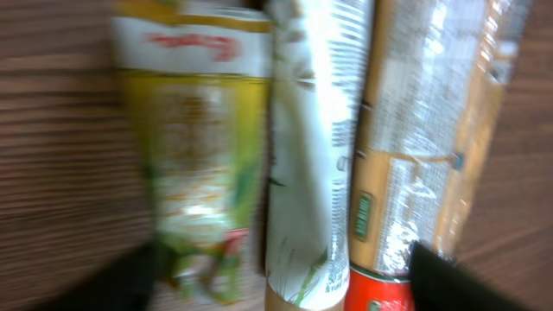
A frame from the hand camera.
Drawing a vertical line through the blurred packet seen at (194, 155), how many of the tube seen at (311, 147) and the blurred packet seen at (194, 155) lie strictly to its right in the picture: none or one?
=> one
Which side of the frame, left or right, would you cut away to lose the pasta pack seen at (432, 130) while keeping the blurred packet seen at (194, 155)?
=> right
If a visual-servo error is the tube seen at (311, 147)'s pixel position minus the pasta pack seen at (432, 130)'s, does the x part of that error point left or right?
=> left
